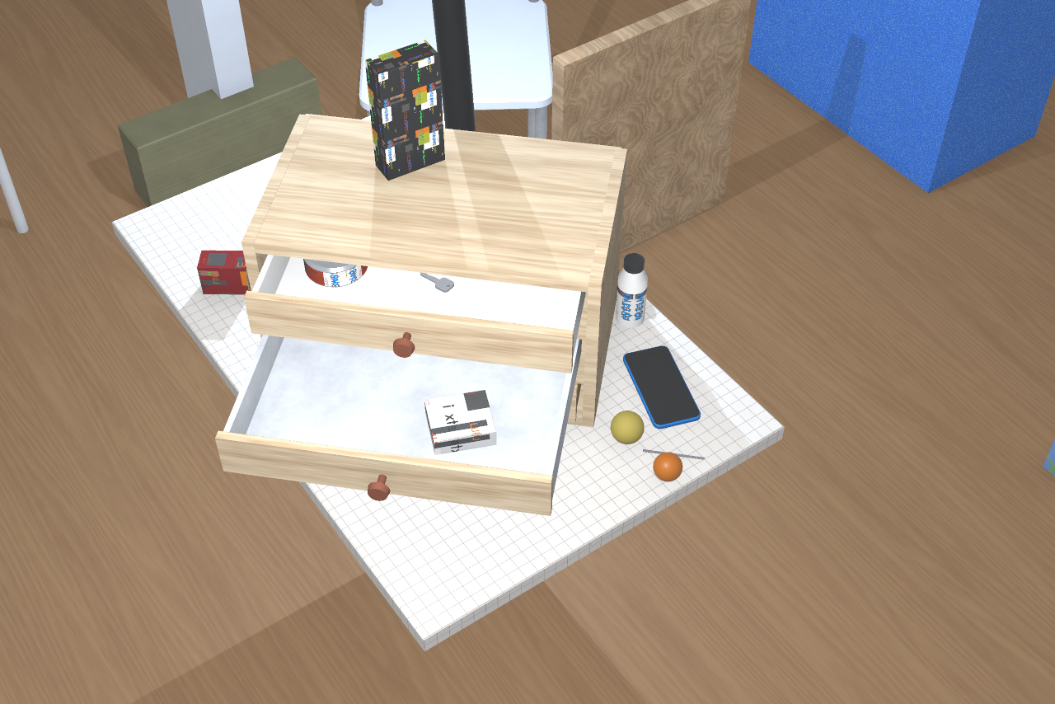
### The box at pixel <405, 109> — depth (m)?
~1.81 meters.

### The phone at pixel <661, 387> — depth (m)?
~1.98 meters.

### The ball at pixel <668, 466> — depth (m)?
~1.85 meters.

